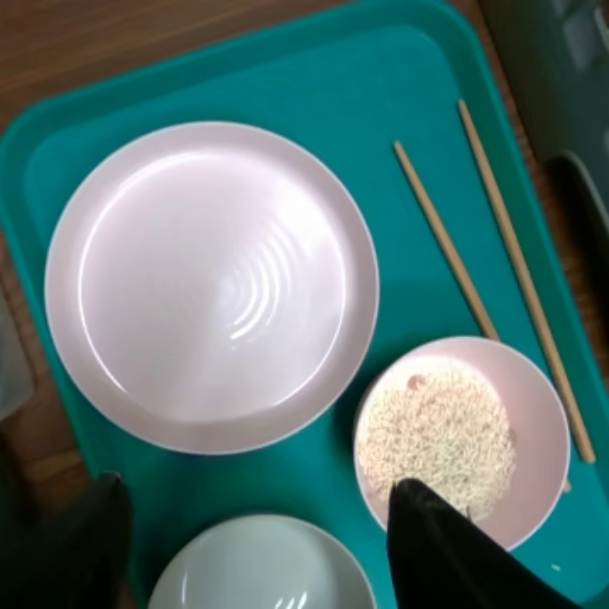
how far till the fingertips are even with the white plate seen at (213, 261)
~23.2 centimetres
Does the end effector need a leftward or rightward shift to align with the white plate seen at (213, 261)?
Left
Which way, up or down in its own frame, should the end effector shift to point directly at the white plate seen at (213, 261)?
Down
